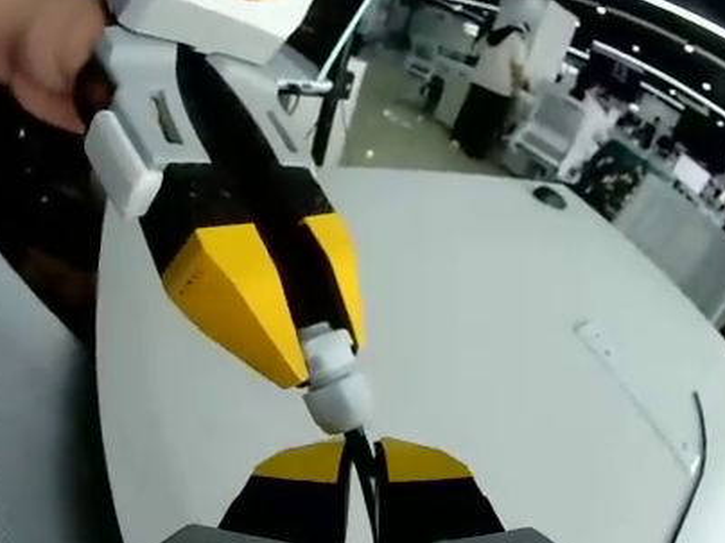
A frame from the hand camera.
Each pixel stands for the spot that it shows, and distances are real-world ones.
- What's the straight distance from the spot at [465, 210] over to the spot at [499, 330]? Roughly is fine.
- Roughly 30 cm in a straight line.
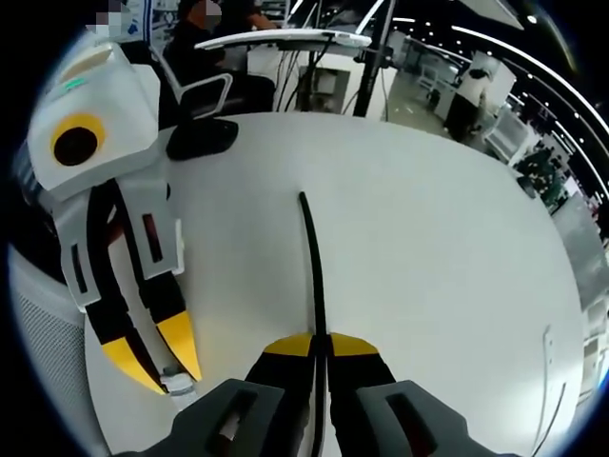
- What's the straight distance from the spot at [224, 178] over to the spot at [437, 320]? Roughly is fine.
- Roughly 24 cm in a straight line.
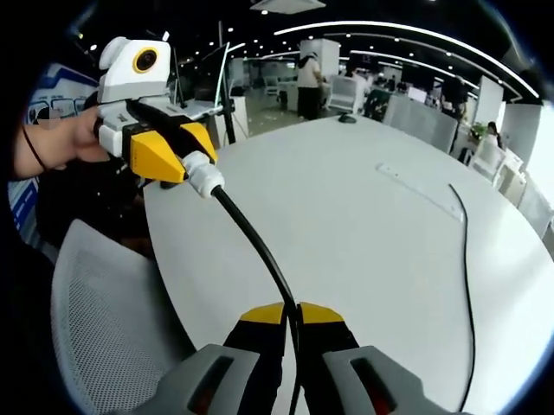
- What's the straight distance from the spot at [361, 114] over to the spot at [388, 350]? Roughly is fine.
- Roughly 293 cm in a straight line.
